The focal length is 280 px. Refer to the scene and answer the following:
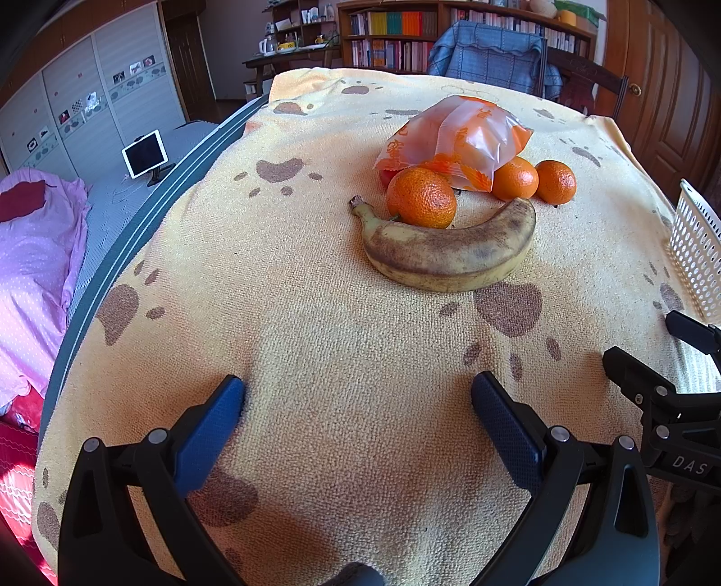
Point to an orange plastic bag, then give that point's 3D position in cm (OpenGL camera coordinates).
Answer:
(455, 139), at (5.1, 8.2, -12.2)

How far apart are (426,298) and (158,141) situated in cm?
131.4

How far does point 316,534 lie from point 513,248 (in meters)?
0.153

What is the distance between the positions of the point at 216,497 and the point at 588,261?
0.828 ft

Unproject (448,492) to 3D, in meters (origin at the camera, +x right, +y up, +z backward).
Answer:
(0.035, -0.074, -0.083)

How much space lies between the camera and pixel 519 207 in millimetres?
137

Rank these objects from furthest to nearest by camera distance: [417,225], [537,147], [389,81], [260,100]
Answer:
[260,100] > [389,81] > [537,147] > [417,225]

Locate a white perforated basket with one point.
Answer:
(695, 252)

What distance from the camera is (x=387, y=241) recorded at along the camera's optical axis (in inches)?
5.15

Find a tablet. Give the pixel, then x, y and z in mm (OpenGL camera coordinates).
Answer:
[145,153], at (-947, 642, -837)

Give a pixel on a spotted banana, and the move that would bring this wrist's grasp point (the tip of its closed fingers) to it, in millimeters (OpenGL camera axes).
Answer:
(450, 252), offset (42, 55, 11)

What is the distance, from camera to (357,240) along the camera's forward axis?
0.157m

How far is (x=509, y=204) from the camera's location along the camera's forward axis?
0.141 metres

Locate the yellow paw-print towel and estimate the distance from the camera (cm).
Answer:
(338, 383), 11.3 cm

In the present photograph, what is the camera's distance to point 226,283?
5.63 inches

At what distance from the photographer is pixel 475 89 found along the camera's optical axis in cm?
34.2

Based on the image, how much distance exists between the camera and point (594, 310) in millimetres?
124

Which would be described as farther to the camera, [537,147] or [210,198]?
[537,147]

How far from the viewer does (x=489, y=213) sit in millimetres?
169

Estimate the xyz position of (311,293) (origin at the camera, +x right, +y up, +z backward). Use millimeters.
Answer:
(-23, 2, -139)

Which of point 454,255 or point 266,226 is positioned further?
point 266,226

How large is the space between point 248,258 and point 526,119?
411mm
